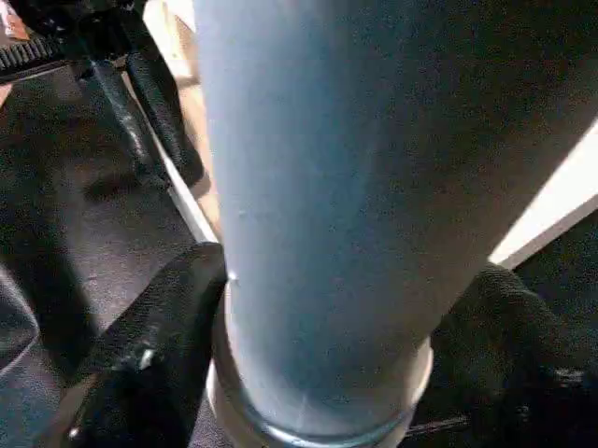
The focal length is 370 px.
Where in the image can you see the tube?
[347, 169]

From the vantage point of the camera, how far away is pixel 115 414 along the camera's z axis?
56 mm

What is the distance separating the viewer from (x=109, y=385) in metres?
0.06

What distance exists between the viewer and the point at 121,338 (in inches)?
2.51

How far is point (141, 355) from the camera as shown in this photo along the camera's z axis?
0.06 metres

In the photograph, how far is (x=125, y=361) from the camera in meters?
0.06

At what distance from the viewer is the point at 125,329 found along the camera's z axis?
6.6cm

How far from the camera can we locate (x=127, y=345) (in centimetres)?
6.2

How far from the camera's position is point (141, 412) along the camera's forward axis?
0.06m
